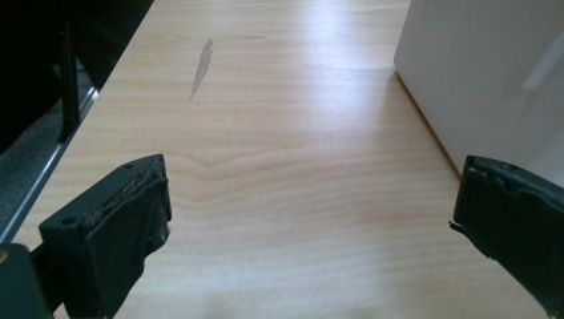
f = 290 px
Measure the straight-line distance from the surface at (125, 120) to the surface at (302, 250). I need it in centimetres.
Around 15.1cm, point to point.
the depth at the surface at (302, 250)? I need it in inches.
It's 5.6in away.
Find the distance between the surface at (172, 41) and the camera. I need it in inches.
Estimated at 10.8in.
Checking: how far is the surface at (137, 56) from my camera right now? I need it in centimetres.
Roughly 25.4cm.
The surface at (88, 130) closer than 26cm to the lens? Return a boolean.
True
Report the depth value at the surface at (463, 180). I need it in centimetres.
8.6cm, roughly.
